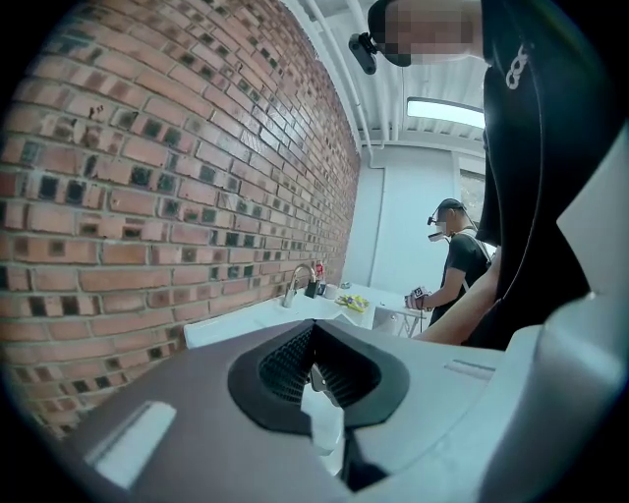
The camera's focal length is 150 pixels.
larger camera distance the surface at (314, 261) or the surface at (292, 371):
the surface at (314, 261)
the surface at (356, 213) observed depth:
2.0 m
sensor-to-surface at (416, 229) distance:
1.6 m
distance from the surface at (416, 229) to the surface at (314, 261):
1.4 m
